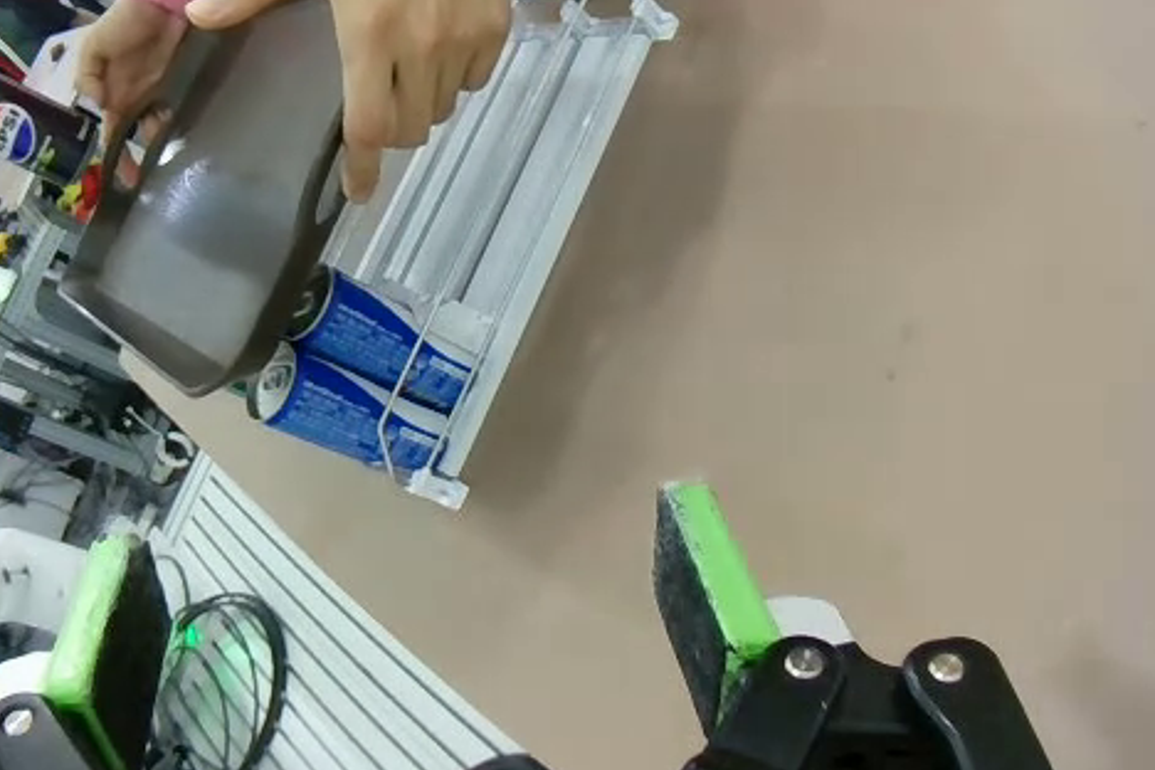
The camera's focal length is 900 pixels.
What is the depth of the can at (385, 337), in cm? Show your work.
Actual size ≈ 4.9 cm
Opposite edges: (366, 376), (401, 306)
Apparent size = √((401 − 366)² + (376 − 306)²) = 78 px
Distance = focal length × actual size ÷ apparent size = 900 × 4.9 ÷ 78 = 56.5 cm
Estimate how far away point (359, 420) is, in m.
0.54
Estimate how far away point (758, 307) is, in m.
0.48
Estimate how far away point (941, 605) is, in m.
0.34
